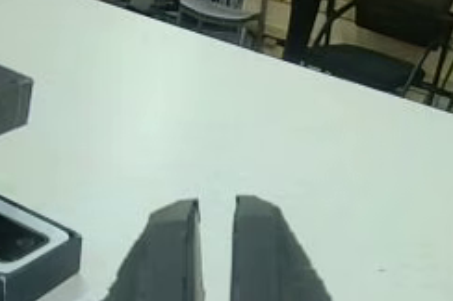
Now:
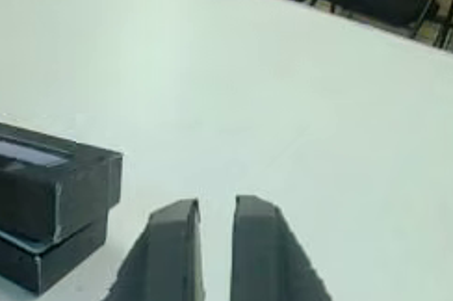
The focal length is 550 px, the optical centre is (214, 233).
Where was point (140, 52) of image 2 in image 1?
[129, 98]
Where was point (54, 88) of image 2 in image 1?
[41, 126]
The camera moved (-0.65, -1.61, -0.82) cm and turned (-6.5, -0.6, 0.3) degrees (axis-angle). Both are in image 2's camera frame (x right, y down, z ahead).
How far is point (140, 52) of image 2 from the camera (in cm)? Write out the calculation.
In image 1: (129, 98)
Lens distortion: small
Without the rotation = (129, 98) rotated by (6.5, 0.6, -0.3) degrees = (131, 30)
Parallax in y = 30 - 52 = -22 px
Pixels from centre = 30 - 233 = -203 px
Depth = (focal length * move down - pixels from centre * move ahead) / parallax = (550 * (-1.61) - (-203) * (-0.82)) / (-22) = (-885.5 - 166.46) / (-22) = -1051.96 / (-22) = 47.8 cm
